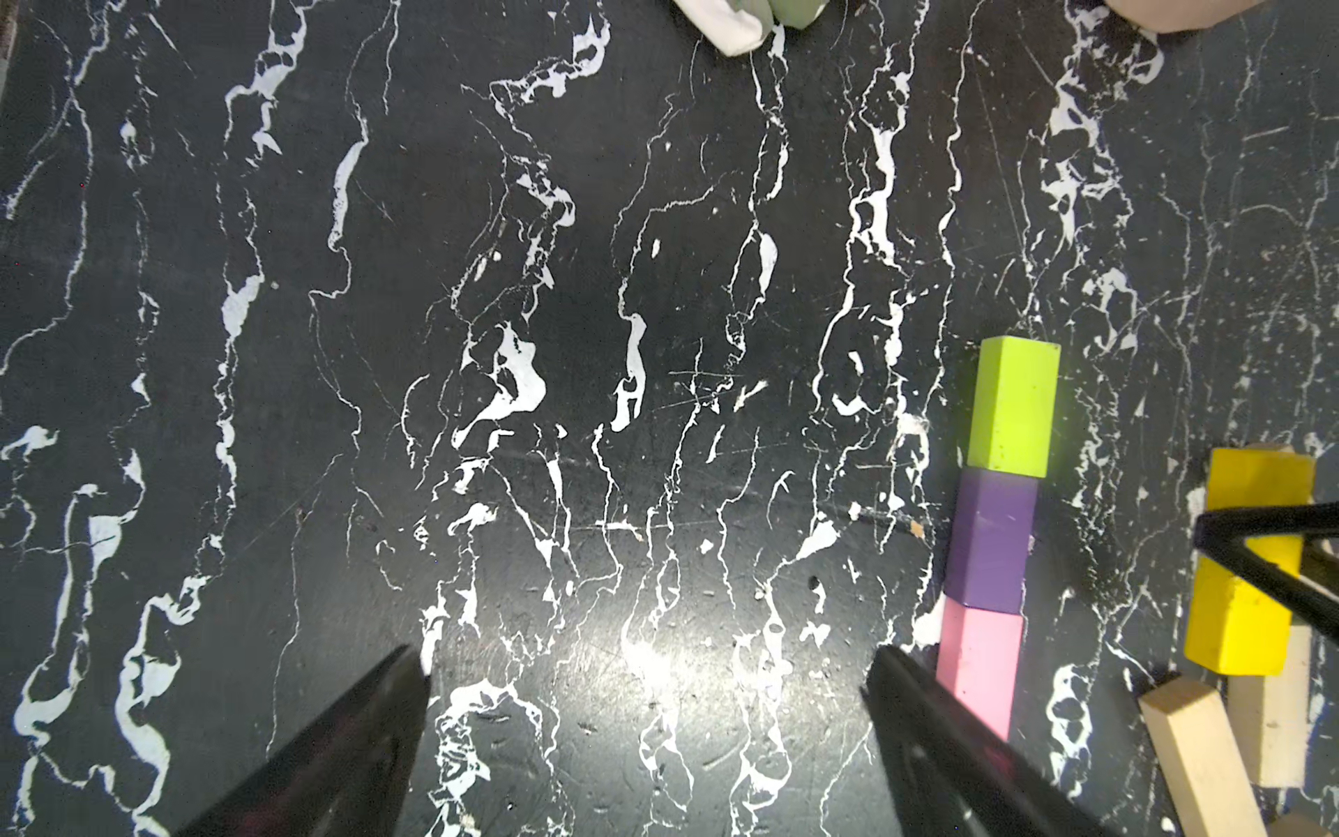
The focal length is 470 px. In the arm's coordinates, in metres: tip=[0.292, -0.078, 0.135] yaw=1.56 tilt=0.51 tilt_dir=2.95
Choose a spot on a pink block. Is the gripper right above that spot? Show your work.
Pink block: pixel (983, 635)
Going straight down, the gripper lands at: (628, 533)
Error right in the picture ≈ 0.165 m
Error up in the picture ≈ -0.043 m
Picture right, in the arm's axes = (cos(yaw), sin(yaw)) = (cos(1.56), sin(1.56)) = (0.011, 1.000)
Picture up, in the arm's axes = (-sin(yaw), cos(yaw)) = (-1.000, 0.011)
Move = error right × picture right + error up × picture up = 0.165 × (0.011, 1.000) + (-0.043) × (-1.000, 0.011) = (0.045, 0.165) m
New position = tip + move = (0.292, -0.078) + (0.045, 0.165) = (0.337, 0.087) m
Distance to move = √(0.045² + 0.165²) = 0.171 m
Lined up (within 0.02 m)? 0.171 ≥ 0.02, so no
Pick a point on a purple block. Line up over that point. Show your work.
Purple block: pixel (997, 498)
Going straight down, the gripper lands at: (628, 533)
Error right in the picture ≈ 0.173 m
Error up in the picture ≈ 0.016 m
Picture right, in the arm's axes = (cos(yaw), sin(yaw)) = (cos(1.56), sin(1.56)) = (0.011, 1.000)
Picture up, in the arm's axes = (-sin(yaw), cos(yaw)) = (-1.000, 0.011)
Move = error right × picture right + error up × picture up = 0.173 × (0.011, 1.000) + 0.016 × (-1.000, 0.011) = (-0.014, 0.173) m
New position = tip + move = (0.292, -0.078) + (-0.014, 0.173) = (0.278, 0.095) m
Distance to move = √((-0.014)² + 0.173²) = 0.174 m
Lined up before moving (within 0.02 m)? 0.174 ≥ 0.02, so no
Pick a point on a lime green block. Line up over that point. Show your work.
Lime green block: pixel (1020, 364)
Going straight down, the gripper lands at: (628, 533)
Error right in the picture ≈ 0.184 m
Error up in the picture ≈ 0.075 m
Picture right, in the arm's axes = (cos(yaw), sin(yaw)) = (cos(1.56), sin(1.56)) = (0.011, 1.000)
Picture up, in the arm's axes = (-sin(yaw), cos(yaw)) = (-1.000, 0.011)
Move = error right × picture right + error up × picture up = 0.184 × (0.011, 1.000) + 0.075 × (-1.000, 0.011) = (-0.073, 0.185) m
New position = tip + move = (0.292, -0.078) + (-0.073, 0.185) = (0.219, 0.107) m
Distance to move = √((-0.073)² + 0.185²) = 0.199 m
Lined up before moving (within 0.02 m)? 0.199 ≥ 0.02, so no
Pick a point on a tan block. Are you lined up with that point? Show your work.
Tan block: pixel (1183, 710)
Going straight down, the gripper lands at: (628, 533)
Error right in the picture ≈ 0.267 m
Error up in the picture ≈ -0.080 m
Picture right, in the arm's axes = (cos(yaw), sin(yaw)) = (cos(1.56), sin(1.56)) = (0.011, 1.000)
Picture up, in the arm's axes = (-sin(yaw), cos(yaw)) = (-1.000, 0.011)
Move = error right × picture right + error up × picture up = 0.267 × (0.011, 1.000) + (-0.080) × (-1.000, 0.011) = (0.083, 0.266) m
New position = tip + move = (0.292, -0.078) + (0.083, 0.266) = (0.375, 0.188) m
Distance to move = √(0.083² + 0.266²) = 0.279 m
Lined up (within 0.02 m)? 0.279 ≥ 0.02, so no
